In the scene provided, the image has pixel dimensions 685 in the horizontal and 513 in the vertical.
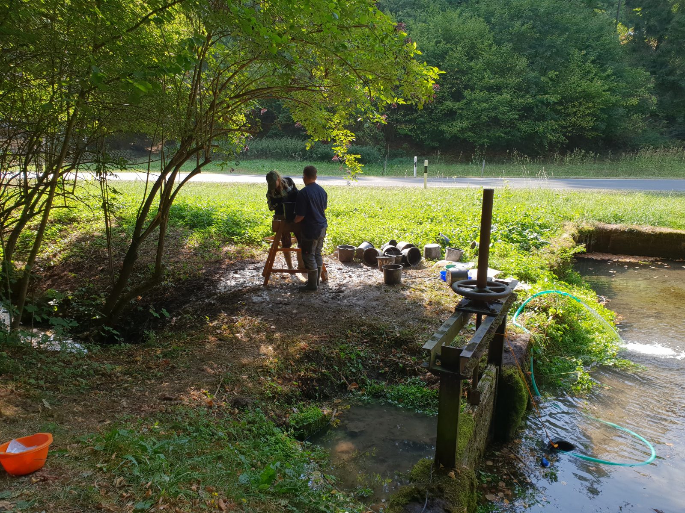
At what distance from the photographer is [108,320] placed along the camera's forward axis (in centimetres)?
640

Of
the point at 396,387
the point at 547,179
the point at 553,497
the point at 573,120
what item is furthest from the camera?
the point at 573,120

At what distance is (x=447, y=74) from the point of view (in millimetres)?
27938

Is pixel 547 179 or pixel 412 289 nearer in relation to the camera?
pixel 412 289

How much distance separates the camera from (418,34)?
2923 cm

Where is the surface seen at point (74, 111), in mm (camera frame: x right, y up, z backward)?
(-2582, 1397, -4379)

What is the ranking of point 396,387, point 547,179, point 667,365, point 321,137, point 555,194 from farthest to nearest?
point 547,179
point 555,194
point 321,137
point 667,365
point 396,387

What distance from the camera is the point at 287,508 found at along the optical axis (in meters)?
2.77

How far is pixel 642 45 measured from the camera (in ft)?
102

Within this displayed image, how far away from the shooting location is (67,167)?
512cm

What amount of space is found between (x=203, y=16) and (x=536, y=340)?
556 centimetres

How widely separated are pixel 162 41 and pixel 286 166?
1916 centimetres

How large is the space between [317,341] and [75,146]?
3.84m

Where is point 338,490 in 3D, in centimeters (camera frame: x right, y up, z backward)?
(-3, -178, -345)

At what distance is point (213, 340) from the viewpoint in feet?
17.5

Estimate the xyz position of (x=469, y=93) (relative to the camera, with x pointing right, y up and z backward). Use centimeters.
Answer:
(755, 966, -2694)

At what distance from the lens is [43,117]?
4500 mm

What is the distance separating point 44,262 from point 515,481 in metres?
8.71

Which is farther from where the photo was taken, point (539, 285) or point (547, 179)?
point (547, 179)

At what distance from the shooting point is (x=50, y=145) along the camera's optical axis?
18.9 feet

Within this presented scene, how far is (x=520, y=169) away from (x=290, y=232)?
1870 cm

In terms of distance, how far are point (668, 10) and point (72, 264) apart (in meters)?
37.3

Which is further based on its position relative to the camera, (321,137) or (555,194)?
(555,194)
